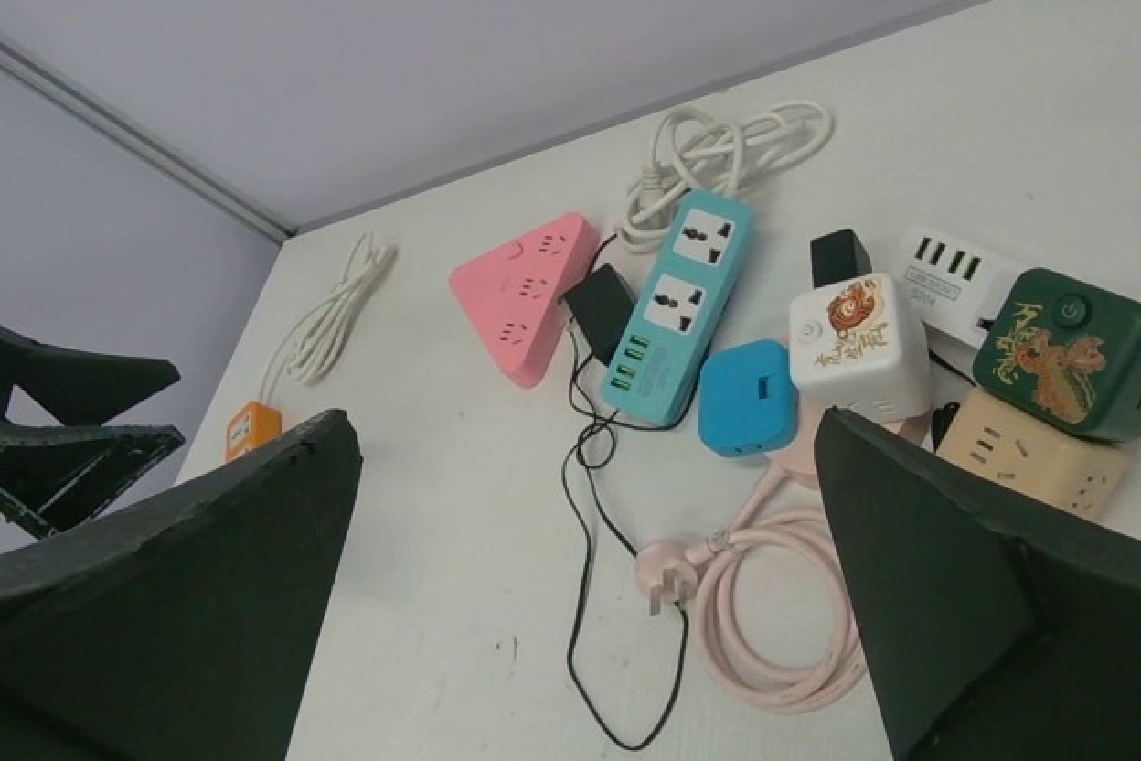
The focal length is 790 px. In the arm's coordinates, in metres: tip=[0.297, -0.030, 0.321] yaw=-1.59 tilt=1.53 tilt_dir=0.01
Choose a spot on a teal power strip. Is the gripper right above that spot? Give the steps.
Teal power strip: pixel (679, 308)
Where the gripper would land: (995, 703)
Error right in the picture ≈ -0.117 m
Error up in the picture ≈ 0.247 m
Picture right, in the arm's axes = (cos(yaw), sin(yaw)) = (cos(-1.59), sin(-1.59)) = (-0.019, -1.000)
Picture up, in the arm's axes = (-sin(yaw), cos(yaw)) = (1.000, -0.019)
Move = error right × picture right + error up × picture up = -0.117 × (-0.019, -1.000) + 0.247 × (1.000, -0.019) = (0.249, 0.112) m
Goal = tip + move = (0.297, -0.030) + (0.249, 0.112) = (0.546, 0.082) m
Length of the move = √(0.249² + 0.112²) = 0.273 m
Lined up (within 0.02 m)? 0.273 ≥ 0.02, so no
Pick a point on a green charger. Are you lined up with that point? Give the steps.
Green charger: pixel (1083, 353)
Where the gripper would land: (995, 703)
Error right in the picture ≈ 0.085 m
Error up in the picture ≈ 0.102 m
Picture right, in the arm's axes = (cos(yaw), sin(yaw)) = (cos(-1.59), sin(-1.59)) = (-0.019, -1.000)
Picture up, in the arm's axes = (-sin(yaw), cos(yaw)) = (1.000, -0.019)
Move = error right × picture right + error up × picture up = 0.085 × (-0.019, -1.000) + 0.102 × (1.000, -0.019) = (0.100, -0.087) m
Goal = tip + move = (0.297, -0.030) + (0.100, -0.087) = (0.397, -0.117) m
Length of the move = √(0.100² + (-0.087)²) = 0.133 m
Lined up (within 0.02 m)? 0.133 ≥ 0.02, so no
